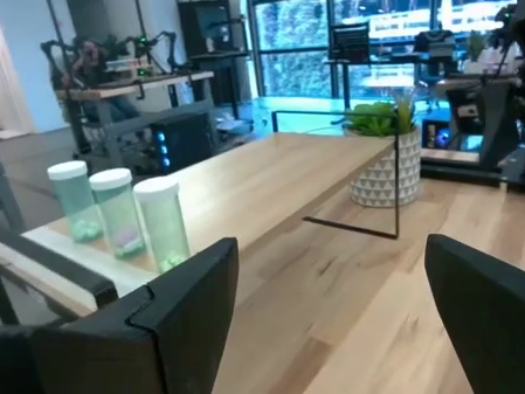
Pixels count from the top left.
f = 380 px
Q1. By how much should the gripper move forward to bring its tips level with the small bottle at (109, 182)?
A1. 146 millimeters

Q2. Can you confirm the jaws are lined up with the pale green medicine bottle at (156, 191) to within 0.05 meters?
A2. No

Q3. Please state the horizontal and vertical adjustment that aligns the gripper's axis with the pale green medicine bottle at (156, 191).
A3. Left: 96 millimeters and down: 26 millimeters

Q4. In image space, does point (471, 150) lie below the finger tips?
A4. No

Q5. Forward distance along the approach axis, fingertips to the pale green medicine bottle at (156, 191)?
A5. 119 millimeters

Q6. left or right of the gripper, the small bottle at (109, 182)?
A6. Left

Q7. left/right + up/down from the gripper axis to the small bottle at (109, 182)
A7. Left: 138 millimeters and down: 30 millimeters

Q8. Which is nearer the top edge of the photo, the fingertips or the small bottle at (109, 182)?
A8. The small bottle at (109, 182)

